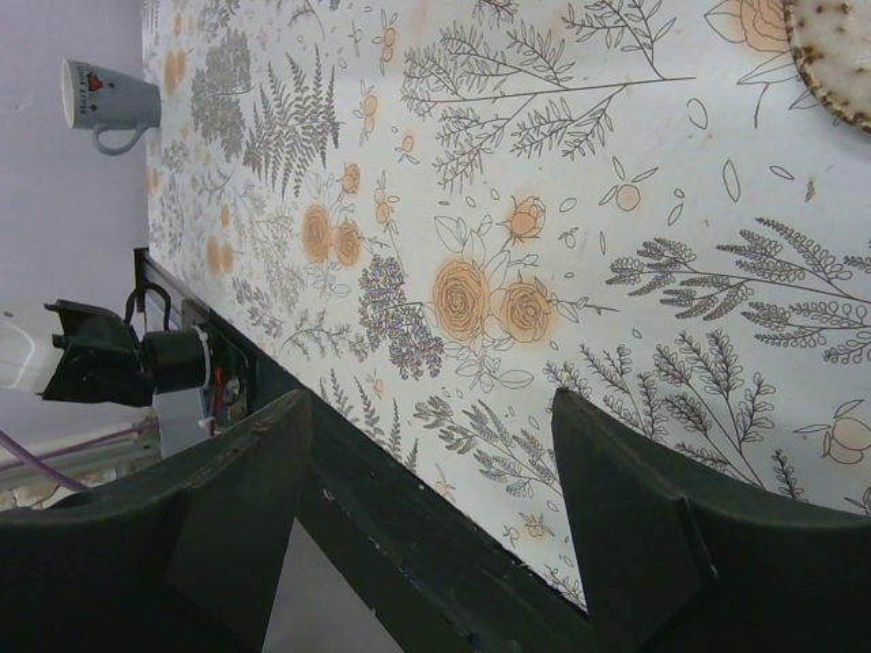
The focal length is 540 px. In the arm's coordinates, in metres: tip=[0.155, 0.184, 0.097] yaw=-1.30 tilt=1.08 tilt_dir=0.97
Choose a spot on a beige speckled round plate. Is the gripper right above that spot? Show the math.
Beige speckled round plate: at (826, 30)
Where the gripper would land: (606, 364)
Offset right in the picture ~ 0.065 m
Offset up in the picture ~ 0.097 m
Picture right, in the arm's axes = (cos(yaw), sin(yaw)) = (cos(-1.30), sin(-1.30)) = (0.267, -0.964)
Picture up, in the arm's axes = (-sin(yaw), cos(yaw)) = (0.964, 0.267)
Move = offset right * picture right + offset up * picture up = 0.065 * (0.267, -0.964) + 0.097 * (0.964, 0.267) = (0.111, -0.037) m
New position = tip + move = (0.155, 0.184) + (0.111, -0.037) = (0.266, 0.147) m
Distance to move = sqrt(0.111**2 + (-0.037)**2) = 0.117 m
Lined up (within 0.02 m)? 0.117 >= 0.02, so no
